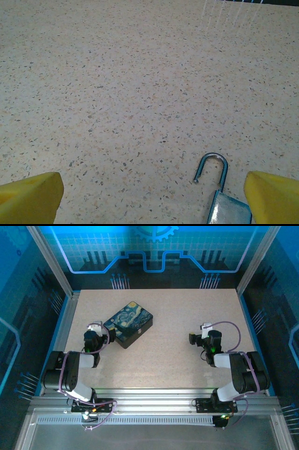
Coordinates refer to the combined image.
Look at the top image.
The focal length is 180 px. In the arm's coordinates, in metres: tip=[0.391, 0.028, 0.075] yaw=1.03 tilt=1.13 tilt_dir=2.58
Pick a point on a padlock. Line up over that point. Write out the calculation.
Padlock: at (226, 208)
Spot straight below the gripper: (149, 208)
Error right in the image ≈ 0.061 m
Error up in the image ≈ -0.001 m
Image right, in the arm's axes = (cos(yaw), sin(yaw)) = (cos(1.03), sin(1.03)) = (0.515, 0.857)
Image up, in the arm's axes = (-sin(yaw), cos(yaw)) = (-0.857, 0.515)
Move = error right * image right + error up * image up = 0.061 * (0.515, 0.857) + (-0.001) * (-0.857, 0.515) = (0.032, 0.052) m
Goal = tip + move = (0.391, 0.028) + (0.032, 0.052) = (0.423, 0.080) m
Distance to move = sqrt(0.032^2 + 0.052^2) = 0.061 m
Lined up before moving (within 0.02 m)? 0.061 >= 0.02, so no
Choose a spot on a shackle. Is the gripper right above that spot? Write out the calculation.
Shackle: at (215, 155)
Spot straight below the gripper: (149, 208)
Error right in the image ≈ 0.061 m
Error up in the image ≈ 0.045 m
Image right, in the arm's axes = (cos(yaw), sin(yaw)) = (cos(1.03), sin(1.03)) = (0.515, 0.857)
Image up, in the arm's axes = (-sin(yaw), cos(yaw)) = (-0.857, 0.515)
Move = error right * image right + error up * image up = 0.061 * (0.515, 0.857) + 0.045 * (-0.857, 0.515) = (-0.007, 0.075) m
Goal = tip + move = (0.391, 0.028) + (-0.007, 0.075) = (0.384, 0.103) m
Distance to move = sqrt((-0.007)^2 + 0.075^2) = 0.075 m
Lined up (within 0.02 m)? 0.075 >= 0.02, so no
